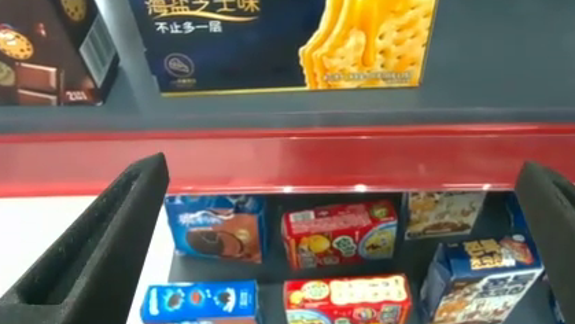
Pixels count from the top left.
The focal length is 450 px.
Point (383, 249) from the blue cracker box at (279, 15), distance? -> 0.434 m
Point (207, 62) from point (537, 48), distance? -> 0.212 m
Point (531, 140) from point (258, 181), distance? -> 0.158 m
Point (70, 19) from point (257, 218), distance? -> 0.369 m
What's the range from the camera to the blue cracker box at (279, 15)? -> 0.233 m
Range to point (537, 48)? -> 0.296 m
